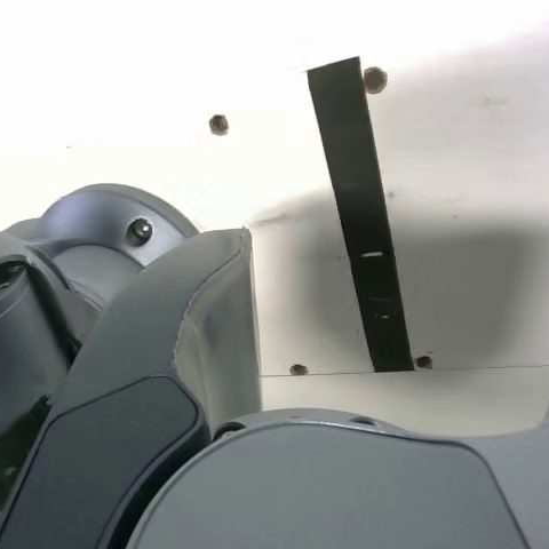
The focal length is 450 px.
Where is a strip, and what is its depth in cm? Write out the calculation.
Location: (357, 217)
Edges: (340, 222), (386, 213)
Size in the image = √((386 - 340)² + (222 - 213)²) = 47 px
Actual size ≈ 2.0 cm
Depth = focal length × actual size / size in the image = 450 × 2.0 / 47 = 19.1 cm
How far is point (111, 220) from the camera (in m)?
0.207
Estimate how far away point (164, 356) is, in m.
0.078
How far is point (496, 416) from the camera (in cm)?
22.7
